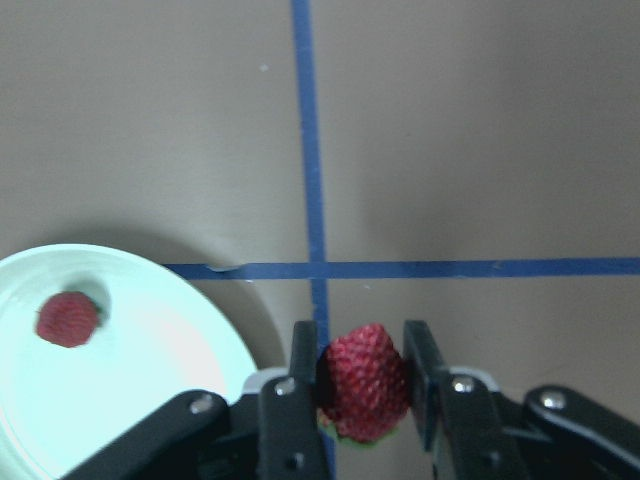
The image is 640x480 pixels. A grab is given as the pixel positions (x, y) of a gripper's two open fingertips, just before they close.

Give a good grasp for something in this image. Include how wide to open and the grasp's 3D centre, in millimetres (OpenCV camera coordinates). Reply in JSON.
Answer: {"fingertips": [[33, 315], [110, 319]], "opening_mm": 46, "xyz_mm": [-147, 45, 268]}

